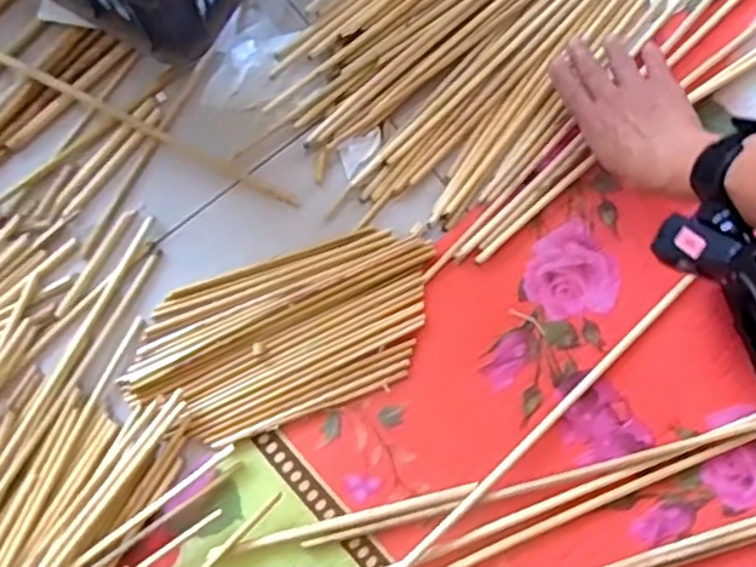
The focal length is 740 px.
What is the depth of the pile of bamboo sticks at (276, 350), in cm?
65.2
